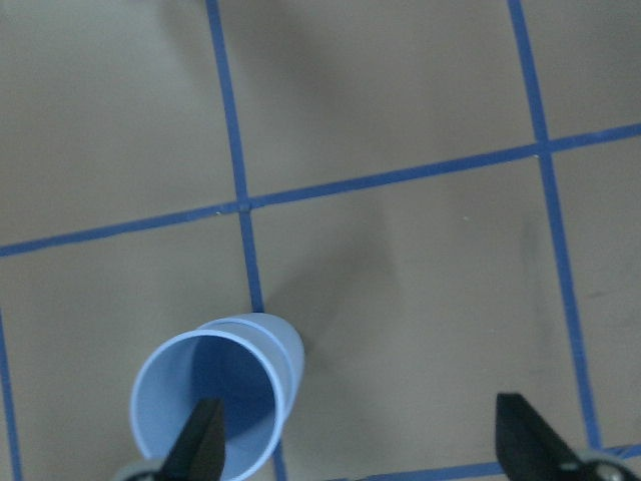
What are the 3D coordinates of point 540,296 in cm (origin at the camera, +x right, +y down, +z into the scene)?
(16.8, 4.3, 36.0)

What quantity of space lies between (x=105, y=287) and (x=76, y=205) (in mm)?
77

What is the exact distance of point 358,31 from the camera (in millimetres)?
384

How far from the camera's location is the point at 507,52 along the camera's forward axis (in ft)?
1.208

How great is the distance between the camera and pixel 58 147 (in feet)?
1.365

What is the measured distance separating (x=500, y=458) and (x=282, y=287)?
26.0cm

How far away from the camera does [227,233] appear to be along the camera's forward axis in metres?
0.394

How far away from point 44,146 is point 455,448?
1.429ft

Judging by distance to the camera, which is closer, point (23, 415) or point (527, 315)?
point (527, 315)

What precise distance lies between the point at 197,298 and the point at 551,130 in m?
0.316

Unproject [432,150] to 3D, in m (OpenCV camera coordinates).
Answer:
(0.088, -0.072, 0.374)

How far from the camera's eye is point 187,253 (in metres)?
0.398

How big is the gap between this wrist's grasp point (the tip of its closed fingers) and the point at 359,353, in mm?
220

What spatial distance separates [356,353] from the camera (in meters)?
0.378

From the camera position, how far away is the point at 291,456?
383mm

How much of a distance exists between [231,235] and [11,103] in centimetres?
24.2

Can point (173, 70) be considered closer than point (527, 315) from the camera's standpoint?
No

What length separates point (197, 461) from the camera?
0.383 ft

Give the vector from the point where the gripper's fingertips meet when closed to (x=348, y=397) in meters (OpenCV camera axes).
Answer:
(0.009, 0.069, 0.218)

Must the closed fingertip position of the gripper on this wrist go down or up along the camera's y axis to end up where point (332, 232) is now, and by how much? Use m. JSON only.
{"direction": "up", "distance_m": 0.064}

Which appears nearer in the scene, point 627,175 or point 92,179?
point 627,175

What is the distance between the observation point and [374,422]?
0.374m

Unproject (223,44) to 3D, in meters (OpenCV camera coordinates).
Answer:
(-0.085, -0.168, 0.399)

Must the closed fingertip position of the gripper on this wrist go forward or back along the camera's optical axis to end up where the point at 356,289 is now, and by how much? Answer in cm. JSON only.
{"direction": "forward", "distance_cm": 21.9}
